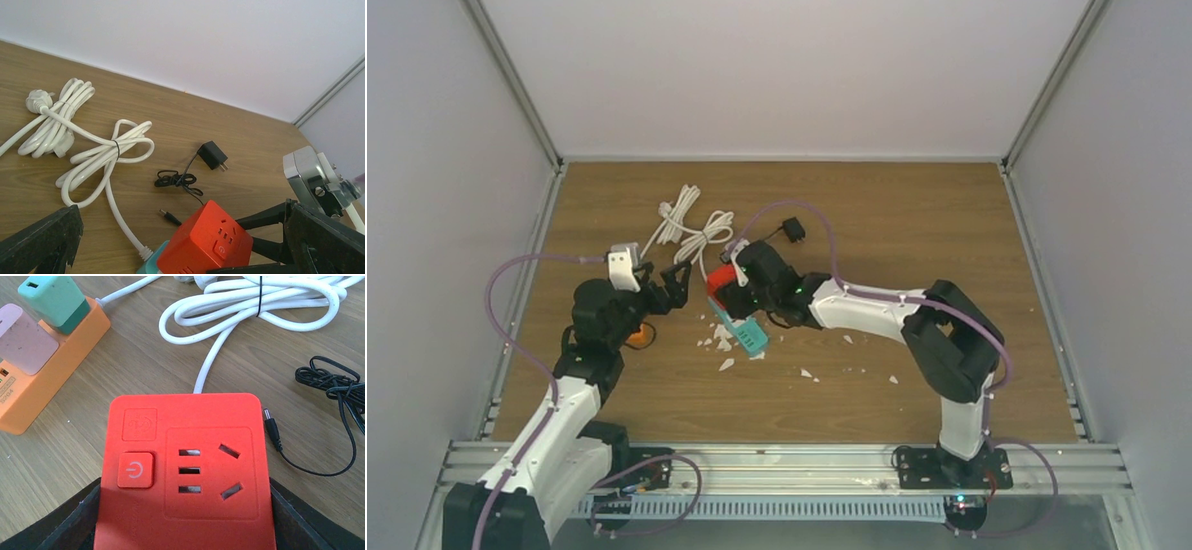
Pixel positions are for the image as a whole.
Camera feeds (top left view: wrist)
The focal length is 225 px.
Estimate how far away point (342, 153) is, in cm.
75.6
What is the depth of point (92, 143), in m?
0.340
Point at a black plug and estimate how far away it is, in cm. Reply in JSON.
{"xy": [212, 155], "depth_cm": 42.5}
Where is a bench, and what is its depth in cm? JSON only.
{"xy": [257, 137], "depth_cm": 62.8}
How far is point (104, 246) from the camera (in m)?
0.249
